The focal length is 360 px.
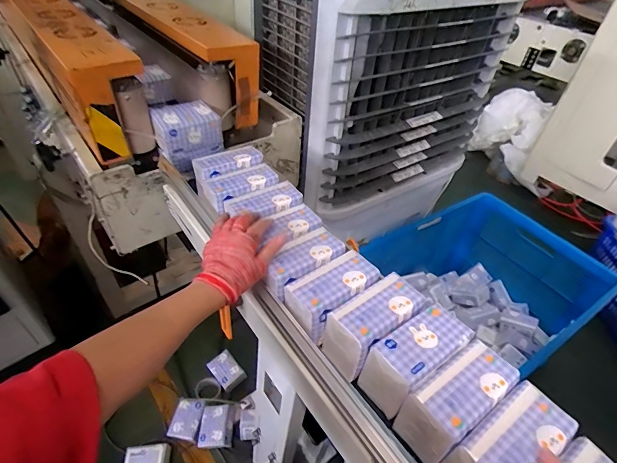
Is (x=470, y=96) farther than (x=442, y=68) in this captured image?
Yes

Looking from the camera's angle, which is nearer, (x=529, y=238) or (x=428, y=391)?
(x=428, y=391)

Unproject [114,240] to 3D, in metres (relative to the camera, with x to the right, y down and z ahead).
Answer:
(-0.416, 0.020, 0.776)

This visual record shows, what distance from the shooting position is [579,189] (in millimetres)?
2026

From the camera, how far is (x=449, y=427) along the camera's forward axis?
13.88 inches

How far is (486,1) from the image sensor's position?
864mm

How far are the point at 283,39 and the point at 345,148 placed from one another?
0.995ft

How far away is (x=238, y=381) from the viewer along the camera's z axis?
4.306ft

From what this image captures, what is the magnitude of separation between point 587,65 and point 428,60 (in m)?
1.420

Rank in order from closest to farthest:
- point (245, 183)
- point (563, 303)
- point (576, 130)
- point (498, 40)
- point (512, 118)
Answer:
1. point (245, 183)
2. point (498, 40)
3. point (563, 303)
4. point (576, 130)
5. point (512, 118)

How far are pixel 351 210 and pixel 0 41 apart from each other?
1470mm

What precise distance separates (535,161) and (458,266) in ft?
3.233

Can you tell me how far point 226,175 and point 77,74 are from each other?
27.5 centimetres

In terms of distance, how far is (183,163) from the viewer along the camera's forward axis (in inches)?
29.23

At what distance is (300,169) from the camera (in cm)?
100.8

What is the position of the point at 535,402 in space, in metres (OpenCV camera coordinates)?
(0.238, 0.179, 0.379)

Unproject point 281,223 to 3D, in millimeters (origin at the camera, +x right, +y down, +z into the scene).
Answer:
(-42, -12, 552)

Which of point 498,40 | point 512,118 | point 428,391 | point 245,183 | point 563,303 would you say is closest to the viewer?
point 428,391

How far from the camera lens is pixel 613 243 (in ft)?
5.342

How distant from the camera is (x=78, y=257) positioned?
118.3 centimetres

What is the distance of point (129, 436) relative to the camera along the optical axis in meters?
1.119

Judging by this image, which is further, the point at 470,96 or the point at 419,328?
the point at 470,96

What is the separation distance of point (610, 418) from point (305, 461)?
3.445ft
